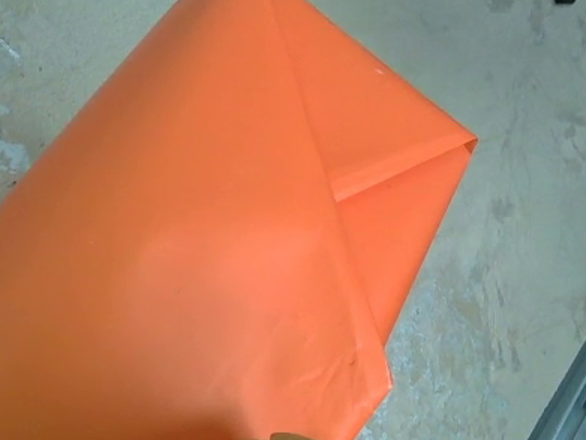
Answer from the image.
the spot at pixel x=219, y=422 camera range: 88 millimeters
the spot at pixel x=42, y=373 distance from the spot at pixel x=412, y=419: 275 millimeters
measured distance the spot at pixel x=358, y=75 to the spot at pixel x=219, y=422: 73 millimeters
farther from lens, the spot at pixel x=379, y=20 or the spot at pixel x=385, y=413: the spot at pixel x=379, y=20
